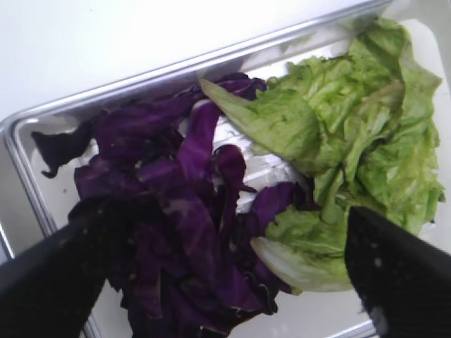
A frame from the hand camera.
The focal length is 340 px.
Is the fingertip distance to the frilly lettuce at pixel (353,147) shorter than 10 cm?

Yes.

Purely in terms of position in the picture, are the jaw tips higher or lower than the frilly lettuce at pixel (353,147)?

Lower.

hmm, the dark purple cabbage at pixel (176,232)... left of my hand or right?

Left.

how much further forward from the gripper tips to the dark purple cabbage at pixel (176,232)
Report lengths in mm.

About 27 mm.

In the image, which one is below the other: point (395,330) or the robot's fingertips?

Point (395,330).

